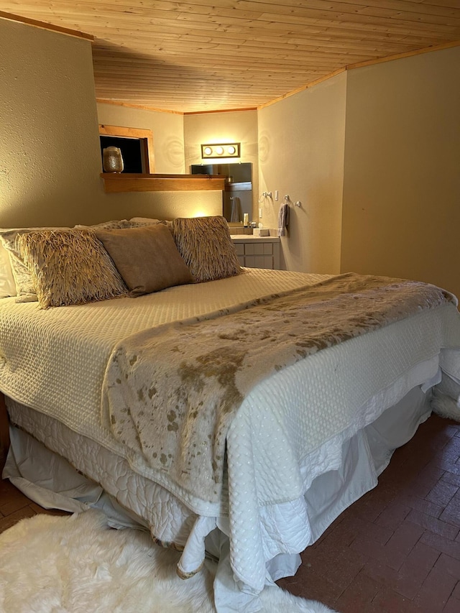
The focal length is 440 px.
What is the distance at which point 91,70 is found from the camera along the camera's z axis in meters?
2.89

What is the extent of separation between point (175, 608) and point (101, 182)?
2.56 metres

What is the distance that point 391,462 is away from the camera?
6.70ft

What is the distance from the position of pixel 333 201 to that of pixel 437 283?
1268 millimetres

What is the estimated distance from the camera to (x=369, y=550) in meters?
1.55

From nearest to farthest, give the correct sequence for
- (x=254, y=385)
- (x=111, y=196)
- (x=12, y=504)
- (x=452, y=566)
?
(x=254, y=385) < (x=452, y=566) < (x=12, y=504) < (x=111, y=196)

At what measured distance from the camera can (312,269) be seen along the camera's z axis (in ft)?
15.4

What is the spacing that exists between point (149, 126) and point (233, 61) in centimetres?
174

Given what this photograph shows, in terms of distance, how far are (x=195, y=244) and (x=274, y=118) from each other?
3.01 metres

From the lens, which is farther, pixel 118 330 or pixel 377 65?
pixel 377 65

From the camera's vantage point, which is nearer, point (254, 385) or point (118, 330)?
point (254, 385)

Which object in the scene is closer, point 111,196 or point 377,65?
point 111,196

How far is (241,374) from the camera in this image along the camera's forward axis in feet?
3.99

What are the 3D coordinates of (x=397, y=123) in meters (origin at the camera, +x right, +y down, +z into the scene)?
(1.44, -1.56, 3.74)

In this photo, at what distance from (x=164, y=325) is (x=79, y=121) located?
1917mm

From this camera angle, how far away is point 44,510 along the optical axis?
1804mm

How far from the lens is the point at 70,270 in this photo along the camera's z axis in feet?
6.88

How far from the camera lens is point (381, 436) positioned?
200 centimetres

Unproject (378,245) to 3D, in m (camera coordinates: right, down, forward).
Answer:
(1.38, -0.57, 4.05)

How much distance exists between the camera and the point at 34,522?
5.59 ft

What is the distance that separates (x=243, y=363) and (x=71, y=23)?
2557 millimetres

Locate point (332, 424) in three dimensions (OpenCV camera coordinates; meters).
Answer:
(0.33, 0.38, 1.41)

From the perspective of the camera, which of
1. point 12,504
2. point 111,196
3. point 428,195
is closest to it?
point 12,504
